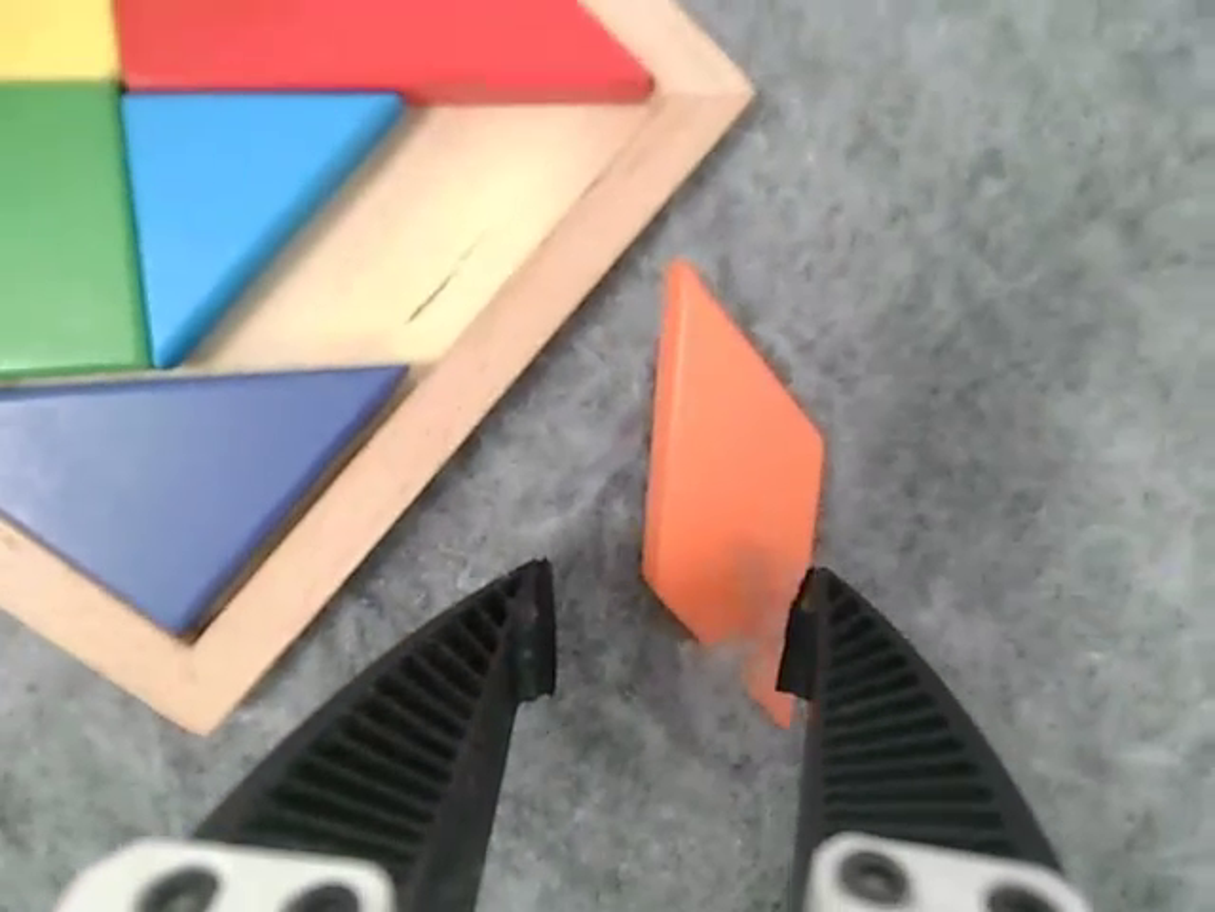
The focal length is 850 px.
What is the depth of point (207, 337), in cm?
12.1
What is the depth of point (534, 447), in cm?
13.3
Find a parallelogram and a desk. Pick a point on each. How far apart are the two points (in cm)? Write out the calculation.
Parallelogram: pixel (731, 458), depth ≈ 13.5 cm
Desk: pixel (1026, 285), depth ≈ 14.7 cm
Difference across the image ≈ 6.0 cm
Depth difference = 14.7 - 13.5 = 1.2 cm
Straight-line distance = sqrt(difference across the image^2 + depth difference^2) = sqrt(6.0^2 + 1.2^2) = 6.1 cm
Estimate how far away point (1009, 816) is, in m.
0.082
